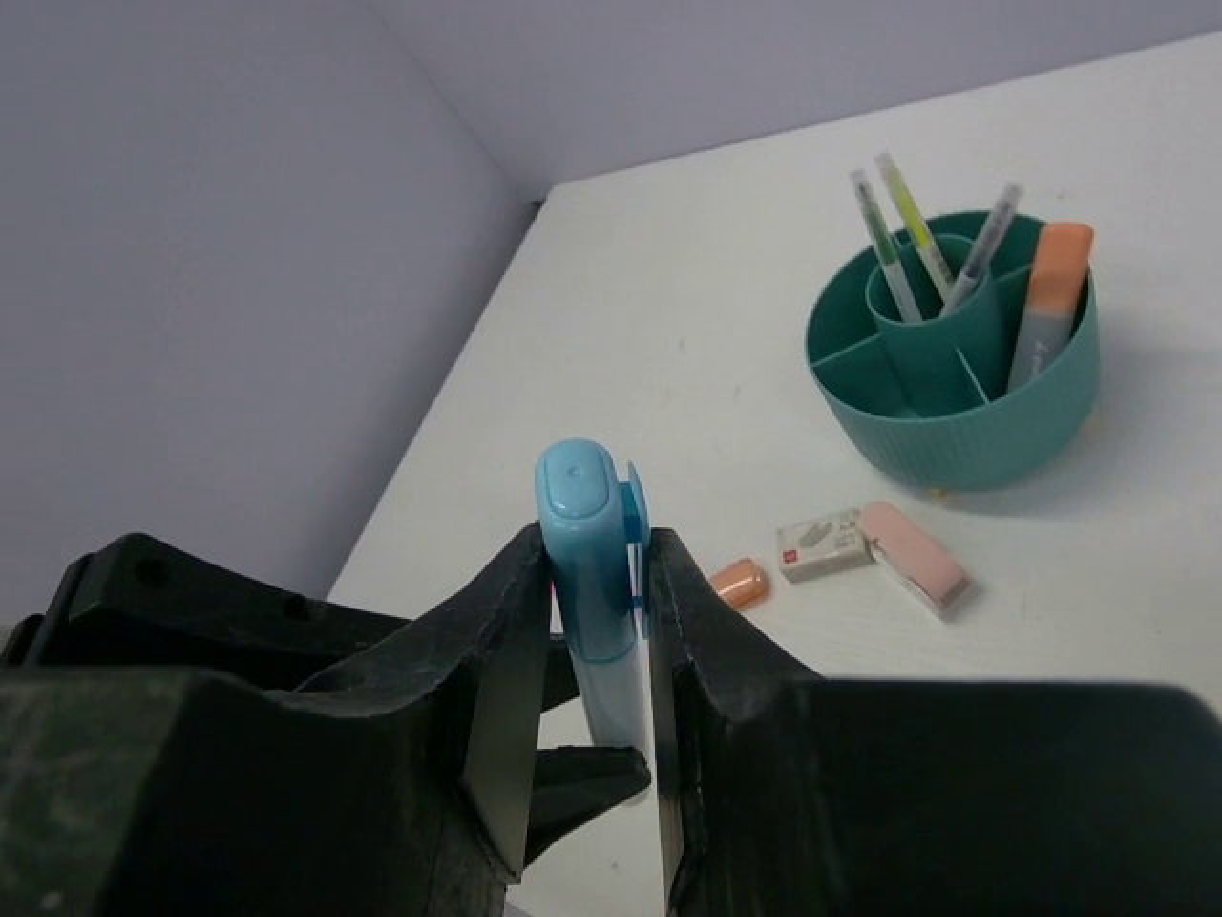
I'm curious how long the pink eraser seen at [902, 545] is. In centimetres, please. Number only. 6.7
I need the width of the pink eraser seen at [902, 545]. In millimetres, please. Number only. 27
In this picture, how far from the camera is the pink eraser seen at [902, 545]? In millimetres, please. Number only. 407
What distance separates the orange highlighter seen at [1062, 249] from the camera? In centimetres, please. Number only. 36.6
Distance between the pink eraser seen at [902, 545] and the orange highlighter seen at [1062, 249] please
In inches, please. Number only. 6.7
